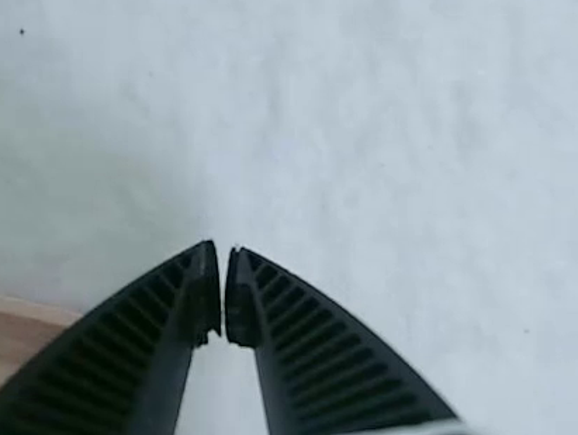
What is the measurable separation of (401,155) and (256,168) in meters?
0.033

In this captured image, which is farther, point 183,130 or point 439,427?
point 183,130

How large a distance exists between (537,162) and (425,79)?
3.2cm

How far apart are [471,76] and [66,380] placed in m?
0.104

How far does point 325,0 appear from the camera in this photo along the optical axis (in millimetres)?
135

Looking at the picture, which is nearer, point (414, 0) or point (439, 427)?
point (439, 427)

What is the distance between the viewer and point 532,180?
5.83 inches

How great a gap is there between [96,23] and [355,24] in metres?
0.056

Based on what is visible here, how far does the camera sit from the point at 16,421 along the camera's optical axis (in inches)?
3.29

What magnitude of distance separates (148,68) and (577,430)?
132 mm

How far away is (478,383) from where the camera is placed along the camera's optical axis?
0.510ft

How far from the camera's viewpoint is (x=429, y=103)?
0.466 feet

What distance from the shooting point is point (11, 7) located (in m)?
0.128

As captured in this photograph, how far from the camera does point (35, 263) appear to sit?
0.456 ft

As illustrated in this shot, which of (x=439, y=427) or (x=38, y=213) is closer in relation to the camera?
(x=439, y=427)

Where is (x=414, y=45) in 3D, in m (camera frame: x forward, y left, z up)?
(0.139, -0.028, 0.038)

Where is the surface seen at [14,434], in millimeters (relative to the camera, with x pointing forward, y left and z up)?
(81, 35, -27)

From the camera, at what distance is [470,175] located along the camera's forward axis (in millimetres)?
146

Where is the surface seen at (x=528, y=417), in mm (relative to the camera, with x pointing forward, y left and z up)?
(158, -57, -47)

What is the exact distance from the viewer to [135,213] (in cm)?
13.9

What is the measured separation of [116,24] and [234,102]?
0.098ft
